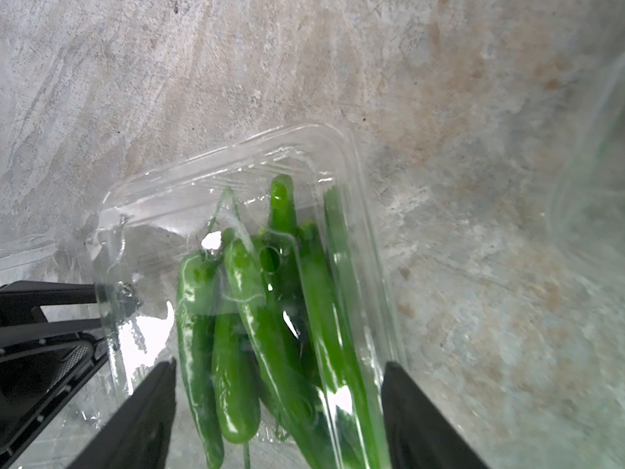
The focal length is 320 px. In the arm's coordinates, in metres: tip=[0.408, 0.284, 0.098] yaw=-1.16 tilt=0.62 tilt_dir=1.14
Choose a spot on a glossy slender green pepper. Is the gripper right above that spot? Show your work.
Glossy slender green pepper: at (232, 364)
Where the gripper would land: (357, 296)
Error right in the image: about -0.047 m
Error up in the image: about -0.023 m
Image right, in the arm's axes = (cos(yaw), sin(yaw)) = (cos(-1.16), sin(-1.16)) = (0.399, -0.917)
Image up, in the arm's axes = (-sin(yaw), cos(yaw)) = (0.917, 0.399)
Move = error right * image right + error up * image up = -0.047 * (0.399, -0.917) + (-0.023) * (0.917, 0.399) = (-0.040, 0.034) m
New position = tip + move = (0.408, 0.284) + (-0.040, 0.034) = (0.368, 0.318) m
Length of the move = sqrt((-0.040)^2 + 0.034^2) = 0.052 m
Lined up (within 0.02 m)? 0.052 >= 0.02, so no
